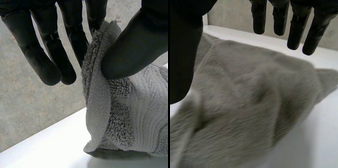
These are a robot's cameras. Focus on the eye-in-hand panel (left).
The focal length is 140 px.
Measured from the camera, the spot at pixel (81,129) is 45.8 centimeters away.
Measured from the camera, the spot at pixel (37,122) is 61.8 centimeters away.
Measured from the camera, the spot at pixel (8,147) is 59.2 centimeters away.
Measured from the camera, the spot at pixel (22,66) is 59.2 centimeters away.
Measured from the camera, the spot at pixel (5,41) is 57.1 centimeters away.
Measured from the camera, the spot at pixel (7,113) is 58.6 centimeters away.
